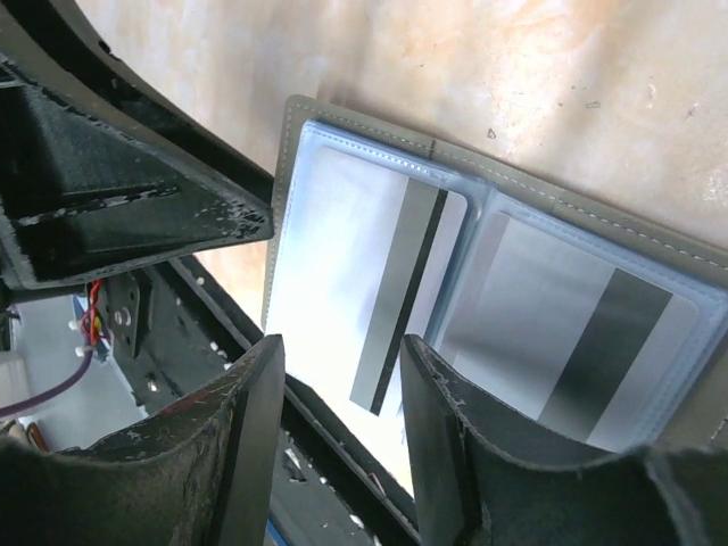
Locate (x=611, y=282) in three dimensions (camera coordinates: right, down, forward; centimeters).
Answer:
(5.8, 0.2, 11.6)

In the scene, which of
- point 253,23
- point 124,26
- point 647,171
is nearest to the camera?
point 647,171

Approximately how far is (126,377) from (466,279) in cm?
33.0

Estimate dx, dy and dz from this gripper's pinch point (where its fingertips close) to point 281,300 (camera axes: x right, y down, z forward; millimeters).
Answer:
(-26, -11, 43)

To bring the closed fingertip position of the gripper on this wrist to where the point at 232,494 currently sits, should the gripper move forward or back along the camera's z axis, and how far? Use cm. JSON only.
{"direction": "back", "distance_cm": 6.8}

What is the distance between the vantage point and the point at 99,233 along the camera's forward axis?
16.4cm

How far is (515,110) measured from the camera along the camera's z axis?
0.449ft

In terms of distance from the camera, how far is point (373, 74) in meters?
0.169

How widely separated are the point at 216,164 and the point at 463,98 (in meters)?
0.091

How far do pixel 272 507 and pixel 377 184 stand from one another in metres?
0.195

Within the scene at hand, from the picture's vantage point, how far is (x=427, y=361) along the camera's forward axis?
0.117m

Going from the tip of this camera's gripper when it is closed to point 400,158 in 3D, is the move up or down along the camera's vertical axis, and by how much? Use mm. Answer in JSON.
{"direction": "up", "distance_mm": 56}

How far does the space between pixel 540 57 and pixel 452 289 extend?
67mm

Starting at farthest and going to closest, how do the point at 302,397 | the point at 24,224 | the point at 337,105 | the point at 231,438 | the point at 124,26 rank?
the point at 124,26 > the point at 302,397 > the point at 337,105 > the point at 24,224 > the point at 231,438

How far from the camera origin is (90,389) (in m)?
0.462

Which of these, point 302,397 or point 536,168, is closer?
point 536,168

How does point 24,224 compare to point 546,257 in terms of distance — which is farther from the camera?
point 24,224

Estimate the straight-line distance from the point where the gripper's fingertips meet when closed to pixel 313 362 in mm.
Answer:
44

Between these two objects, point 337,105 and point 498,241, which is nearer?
point 498,241

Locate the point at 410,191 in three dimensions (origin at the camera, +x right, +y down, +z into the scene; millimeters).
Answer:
(14, -24, 149)

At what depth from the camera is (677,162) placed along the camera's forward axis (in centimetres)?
11.3

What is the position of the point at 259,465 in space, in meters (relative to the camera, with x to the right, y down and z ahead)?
(-0.023, 0.042, 0.106)

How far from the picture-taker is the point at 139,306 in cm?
33.2

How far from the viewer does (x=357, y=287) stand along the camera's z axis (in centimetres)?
16.8

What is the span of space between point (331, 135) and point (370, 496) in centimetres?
15.7

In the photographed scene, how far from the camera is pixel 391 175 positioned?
0.151m

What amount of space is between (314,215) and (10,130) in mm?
95
